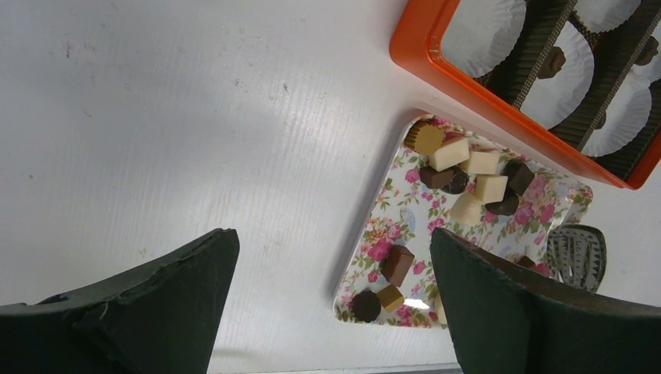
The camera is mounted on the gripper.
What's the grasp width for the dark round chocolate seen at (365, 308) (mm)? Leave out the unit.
29
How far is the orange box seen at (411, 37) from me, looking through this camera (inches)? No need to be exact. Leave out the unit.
10
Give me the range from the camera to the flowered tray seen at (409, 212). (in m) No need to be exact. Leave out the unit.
0.33
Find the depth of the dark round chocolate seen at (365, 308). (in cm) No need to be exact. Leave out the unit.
33
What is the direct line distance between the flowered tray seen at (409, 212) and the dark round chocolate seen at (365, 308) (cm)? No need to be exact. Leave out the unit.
10
